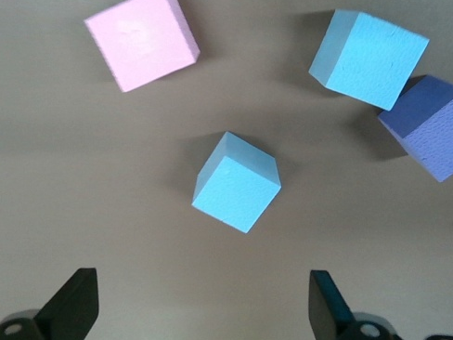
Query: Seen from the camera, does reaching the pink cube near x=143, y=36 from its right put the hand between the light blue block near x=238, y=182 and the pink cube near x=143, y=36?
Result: yes
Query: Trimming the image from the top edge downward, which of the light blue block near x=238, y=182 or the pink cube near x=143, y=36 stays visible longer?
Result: the light blue block
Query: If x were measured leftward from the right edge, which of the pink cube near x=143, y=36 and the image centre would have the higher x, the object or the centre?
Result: the object
